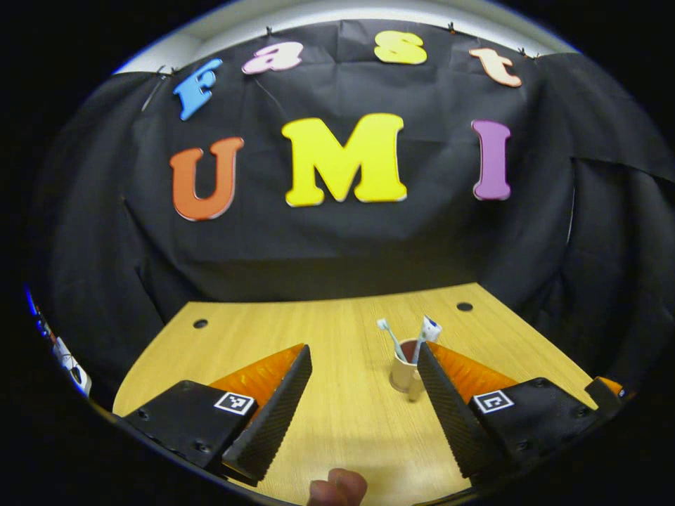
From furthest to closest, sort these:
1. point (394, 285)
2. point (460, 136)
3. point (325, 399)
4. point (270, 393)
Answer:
point (394, 285) > point (460, 136) > point (325, 399) > point (270, 393)

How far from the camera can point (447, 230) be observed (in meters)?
0.49

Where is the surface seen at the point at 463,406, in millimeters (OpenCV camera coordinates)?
(44, 65, 54)

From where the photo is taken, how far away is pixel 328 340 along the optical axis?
1.429ft

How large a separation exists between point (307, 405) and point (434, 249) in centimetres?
47.2

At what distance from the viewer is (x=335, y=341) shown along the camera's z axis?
16.88 inches

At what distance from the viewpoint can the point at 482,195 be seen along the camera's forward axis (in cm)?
44.9

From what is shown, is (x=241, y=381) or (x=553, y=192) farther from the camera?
(x=553, y=192)

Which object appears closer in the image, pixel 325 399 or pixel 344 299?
pixel 325 399

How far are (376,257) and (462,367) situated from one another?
1.455ft

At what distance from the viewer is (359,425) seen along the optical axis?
229mm

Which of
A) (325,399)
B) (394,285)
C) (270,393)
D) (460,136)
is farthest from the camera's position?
(394,285)

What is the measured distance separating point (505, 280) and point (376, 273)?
39.3 centimetres

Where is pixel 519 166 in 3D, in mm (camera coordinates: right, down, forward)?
(461, -265, 399)

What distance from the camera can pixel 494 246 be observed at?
1.657 ft

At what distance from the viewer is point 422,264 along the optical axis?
0.53 m

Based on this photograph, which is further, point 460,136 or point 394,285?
point 394,285

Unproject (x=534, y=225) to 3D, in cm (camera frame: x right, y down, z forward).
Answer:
(53.6, -9.4, 44.1)

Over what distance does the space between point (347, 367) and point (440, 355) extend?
0.30 metres

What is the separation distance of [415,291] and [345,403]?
0.39 meters

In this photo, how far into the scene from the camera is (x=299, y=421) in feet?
0.81

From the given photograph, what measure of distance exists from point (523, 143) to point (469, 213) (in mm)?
296

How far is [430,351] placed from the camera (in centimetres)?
11.3
